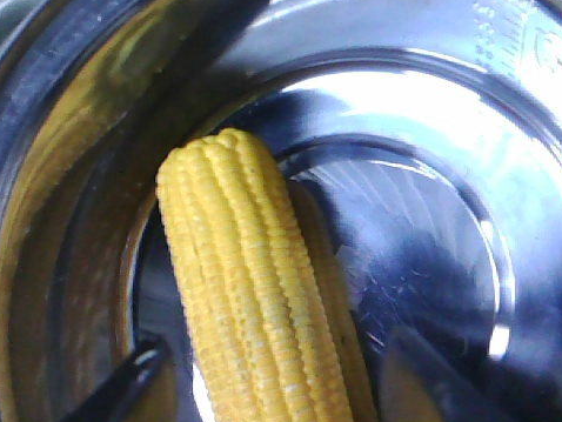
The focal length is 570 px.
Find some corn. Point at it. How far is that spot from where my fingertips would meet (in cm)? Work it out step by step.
Where the fingertips would meet: pixel (274, 373), depth ≈ 11.7 cm
Corn: pixel (241, 265), depth ≈ 18.9 cm
Ahead = object depth − fingertip depth = 18.9 − 11.7 = 7.2 cm
Right of the fingertips ≈ -1.1 cm
Down from the fingertips ≈ -1.6 cm
Total distance = √(ahead² + right² + down²) = √(7.2² + (-1.1)² + (-1.6)²) = 7.5 cm
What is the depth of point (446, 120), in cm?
21.5
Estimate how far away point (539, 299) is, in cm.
19.6
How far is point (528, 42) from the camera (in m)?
0.170
